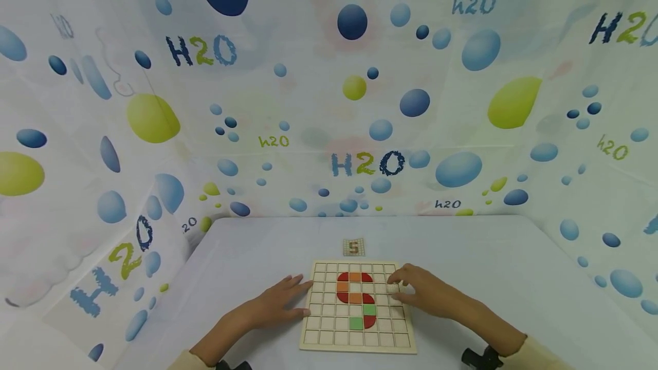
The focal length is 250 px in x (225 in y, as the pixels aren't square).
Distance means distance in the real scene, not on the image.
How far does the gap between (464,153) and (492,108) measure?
0.433ft

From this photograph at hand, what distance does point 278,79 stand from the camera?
0.538m

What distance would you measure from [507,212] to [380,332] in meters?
0.604

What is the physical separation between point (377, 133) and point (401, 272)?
0.361m

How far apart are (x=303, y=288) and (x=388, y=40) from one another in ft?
2.008

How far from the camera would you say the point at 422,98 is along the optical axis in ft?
1.850

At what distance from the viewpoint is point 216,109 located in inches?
22.89

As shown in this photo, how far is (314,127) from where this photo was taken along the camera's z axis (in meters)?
0.613

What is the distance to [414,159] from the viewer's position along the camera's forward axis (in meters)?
0.667

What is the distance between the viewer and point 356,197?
2.465 feet

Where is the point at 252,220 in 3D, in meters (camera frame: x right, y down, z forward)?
(-0.273, 0.130, 0.803)

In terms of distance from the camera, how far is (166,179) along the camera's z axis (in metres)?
0.640

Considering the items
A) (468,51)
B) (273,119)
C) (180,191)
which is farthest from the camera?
(180,191)

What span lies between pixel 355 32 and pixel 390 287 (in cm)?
60.6

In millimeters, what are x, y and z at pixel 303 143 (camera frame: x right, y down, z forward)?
(-84, -118, 644)

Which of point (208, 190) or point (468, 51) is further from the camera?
point (208, 190)

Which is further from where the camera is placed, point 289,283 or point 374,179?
point 374,179

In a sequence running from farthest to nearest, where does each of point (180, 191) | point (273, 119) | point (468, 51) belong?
point (180, 191)
point (273, 119)
point (468, 51)

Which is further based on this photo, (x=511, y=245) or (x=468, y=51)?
(x=511, y=245)

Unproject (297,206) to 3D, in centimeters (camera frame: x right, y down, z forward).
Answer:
(-12.1, 7.9, 78.1)

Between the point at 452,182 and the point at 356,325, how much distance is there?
19.27 inches

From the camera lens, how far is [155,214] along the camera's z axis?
549mm

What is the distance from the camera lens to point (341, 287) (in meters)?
0.573
